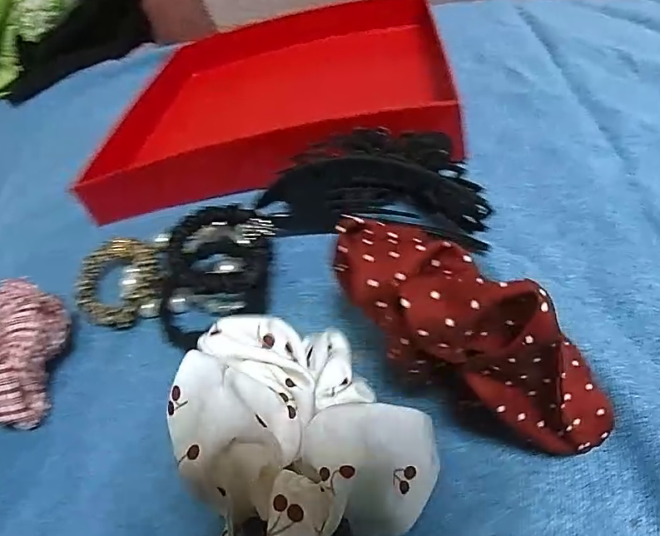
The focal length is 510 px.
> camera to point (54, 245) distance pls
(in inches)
12.4 inches
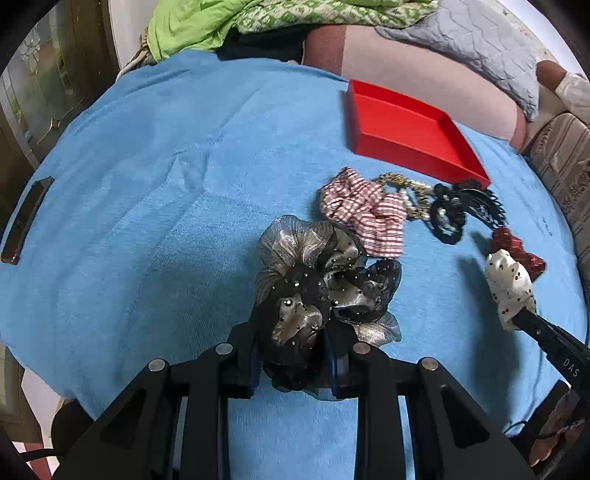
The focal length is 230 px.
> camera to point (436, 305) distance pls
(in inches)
6.9 inches
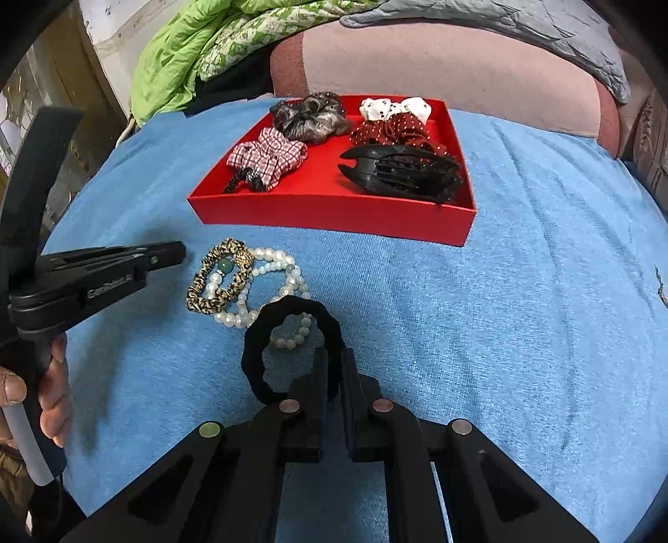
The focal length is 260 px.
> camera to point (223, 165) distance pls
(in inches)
9.1 inches
